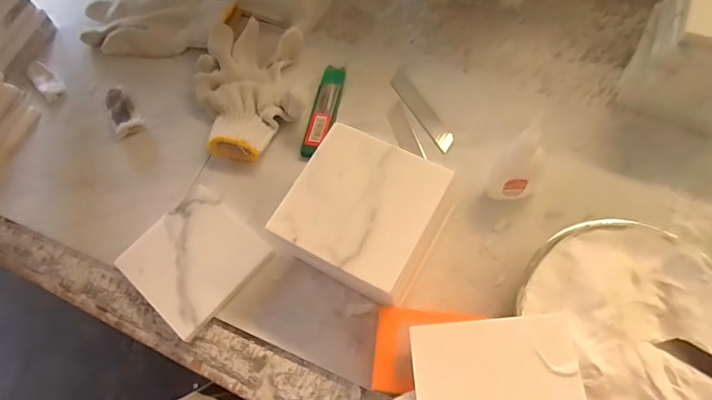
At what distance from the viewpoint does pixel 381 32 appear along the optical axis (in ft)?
1.737

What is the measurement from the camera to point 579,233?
35.6cm

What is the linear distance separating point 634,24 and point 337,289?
41.1 cm

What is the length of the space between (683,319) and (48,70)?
650 millimetres

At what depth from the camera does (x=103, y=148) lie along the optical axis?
47.7 centimetres

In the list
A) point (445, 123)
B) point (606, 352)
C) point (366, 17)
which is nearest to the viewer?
point (606, 352)

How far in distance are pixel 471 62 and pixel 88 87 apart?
414mm

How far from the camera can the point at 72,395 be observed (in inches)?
48.05

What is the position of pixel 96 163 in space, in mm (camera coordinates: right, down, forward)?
(-256, -36, 471)

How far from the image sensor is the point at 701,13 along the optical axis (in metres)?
0.356

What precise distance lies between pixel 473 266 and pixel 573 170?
0.126 meters

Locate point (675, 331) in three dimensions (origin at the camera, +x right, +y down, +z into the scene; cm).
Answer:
(22.3, 9.2, 33.2)

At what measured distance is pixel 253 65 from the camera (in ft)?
1.640

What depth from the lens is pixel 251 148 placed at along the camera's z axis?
44.2 cm

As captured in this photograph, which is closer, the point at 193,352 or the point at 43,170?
the point at 193,352

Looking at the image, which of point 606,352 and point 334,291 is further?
point 334,291

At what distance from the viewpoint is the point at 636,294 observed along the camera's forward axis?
33.8 centimetres

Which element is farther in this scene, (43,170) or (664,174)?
(43,170)

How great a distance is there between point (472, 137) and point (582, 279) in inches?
6.49

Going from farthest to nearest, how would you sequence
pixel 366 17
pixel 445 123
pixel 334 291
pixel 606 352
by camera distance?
pixel 366 17 → pixel 445 123 → pixel 334 291 → pixel 606 352

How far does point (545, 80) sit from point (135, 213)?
41.5 centimetres

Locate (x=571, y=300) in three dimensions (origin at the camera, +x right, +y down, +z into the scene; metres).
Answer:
(0.149, 0.069, 0.328)

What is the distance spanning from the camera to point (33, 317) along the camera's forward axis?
1388 millimetres
